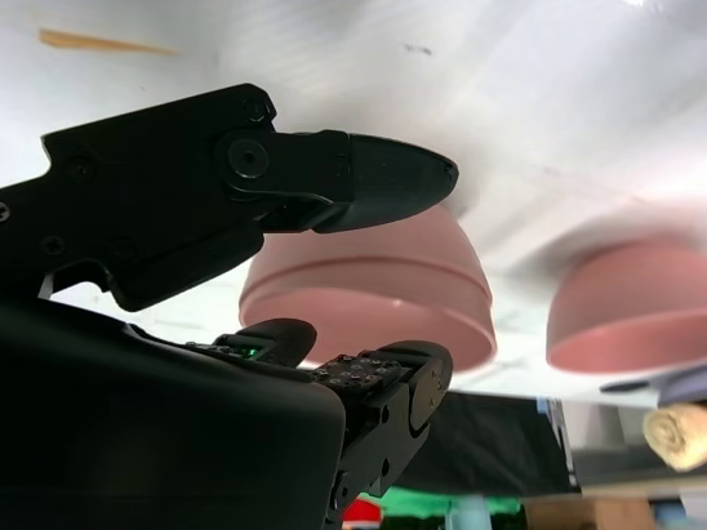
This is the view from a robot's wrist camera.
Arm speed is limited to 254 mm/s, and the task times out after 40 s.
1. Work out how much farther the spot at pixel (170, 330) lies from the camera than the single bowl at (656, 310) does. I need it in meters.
Approx. 0.181 m
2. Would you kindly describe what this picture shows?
A dark robotic gripper is positioned around pink bowls on a pale surface, with another pink bowl to the right and a cluttered, blurry background.
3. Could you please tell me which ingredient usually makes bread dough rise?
Yeast
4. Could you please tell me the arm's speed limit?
254 mm/s
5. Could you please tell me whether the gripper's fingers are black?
Yes, they are black.
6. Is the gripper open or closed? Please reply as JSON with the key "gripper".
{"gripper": "open"}
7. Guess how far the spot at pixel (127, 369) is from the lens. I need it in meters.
Approx. 0.061 m
